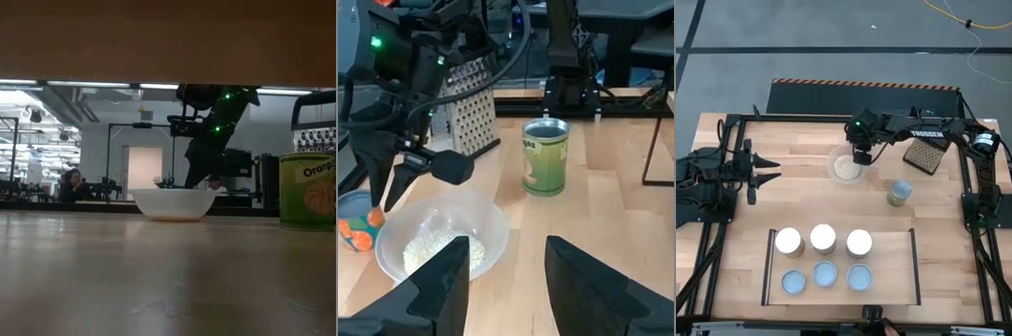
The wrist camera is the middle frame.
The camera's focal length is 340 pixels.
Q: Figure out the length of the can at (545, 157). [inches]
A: I make the can at (545, 157) about 4.5 in.
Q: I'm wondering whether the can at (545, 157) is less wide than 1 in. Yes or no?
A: no
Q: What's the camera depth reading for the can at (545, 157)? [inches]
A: That's 18.6 in.
